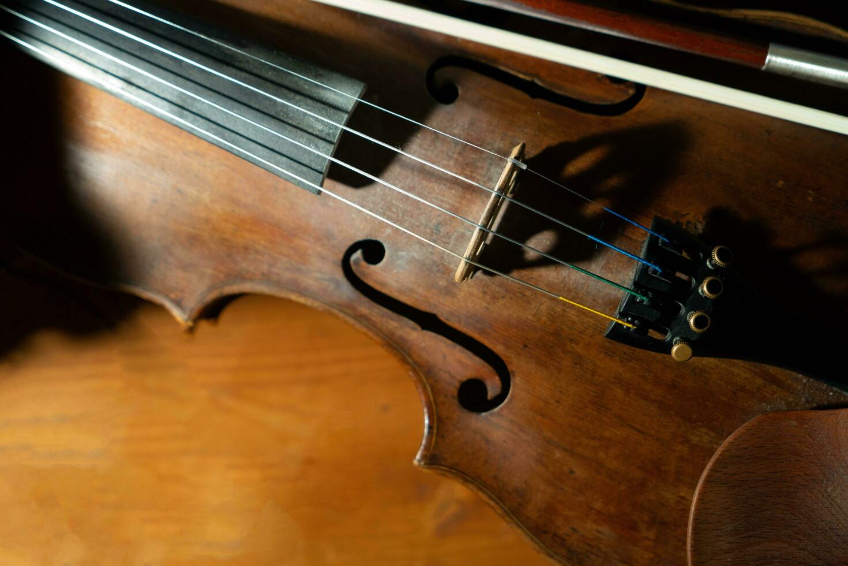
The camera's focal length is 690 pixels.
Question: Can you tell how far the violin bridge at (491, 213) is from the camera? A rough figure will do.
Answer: 203 millimeters

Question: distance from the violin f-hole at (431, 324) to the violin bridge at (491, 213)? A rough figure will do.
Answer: 41 millimeters

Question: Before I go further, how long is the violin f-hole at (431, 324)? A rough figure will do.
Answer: 69 millimeters

